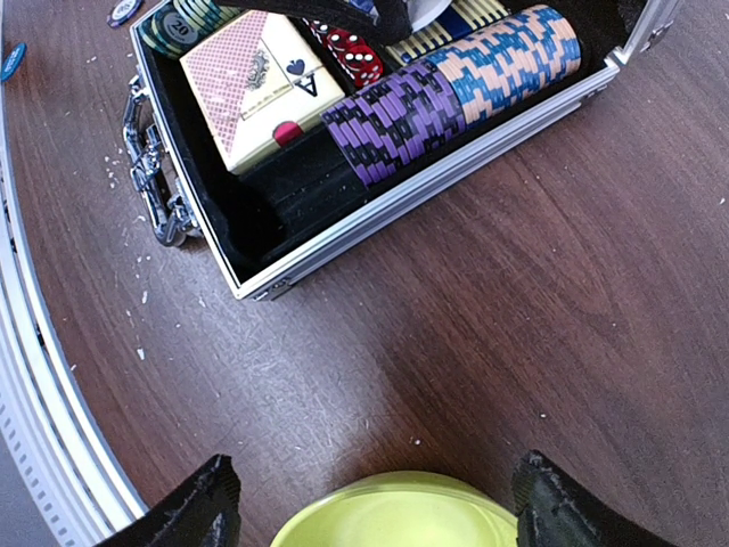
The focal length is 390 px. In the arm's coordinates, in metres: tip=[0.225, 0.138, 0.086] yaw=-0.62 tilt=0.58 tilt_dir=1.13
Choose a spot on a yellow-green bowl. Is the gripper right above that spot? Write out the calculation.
Yellow-green bowl: at (408, 507)
Going straight down, the gripper lands at: (397, 414)
Error right in the image: about 0.005 m
Error up in the image: about -0.048 m
Image right, in the arm's axes = (cos(yaw), sin(yaw)) = (cos(-0.62), sin(-0.62)) = (0.814, -0.581)
Image up, in the arm's axes = (-sin(yaw), cos(yaw)) = (0.581, 0.814)
Move = error right * image right + error up * image up = 0.005 * (0.814, -0.581) + (-0.048) * (0.581, 0.814) = (-0.024, -0.042) m
New position = tip + move = (0.225, 0.138) + (-0.024, -0.042) = (0.201, 0.096) m
Length of the move = sqrt((-0.024)^2 + (-0.042)^2) = 0.048 m
Lined up (within 0.02 m)? 0.048 >= 0.02, so no
